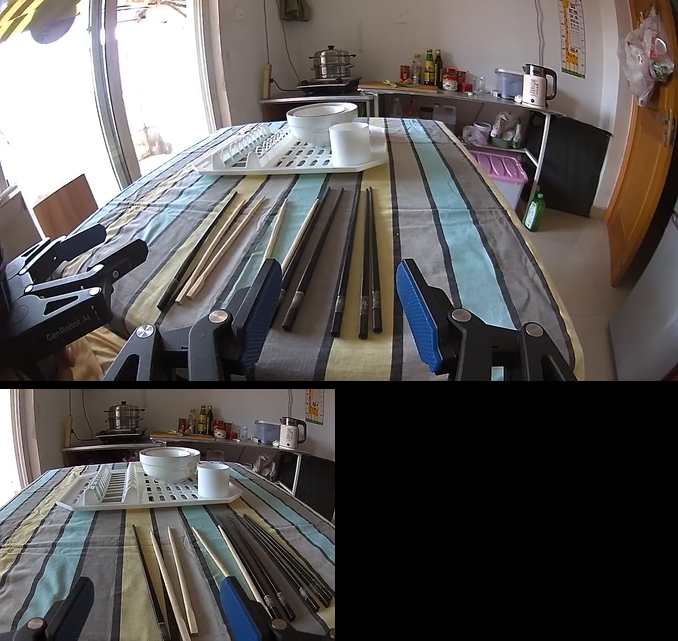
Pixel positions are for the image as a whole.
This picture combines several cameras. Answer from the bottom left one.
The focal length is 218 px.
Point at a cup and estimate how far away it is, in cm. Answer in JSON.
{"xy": [213, 480], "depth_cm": 41.0}
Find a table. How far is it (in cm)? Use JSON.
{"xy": [25, 527], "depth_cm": 34.8}
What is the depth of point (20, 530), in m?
0.336
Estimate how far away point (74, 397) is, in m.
1.420
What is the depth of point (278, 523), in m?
0.353
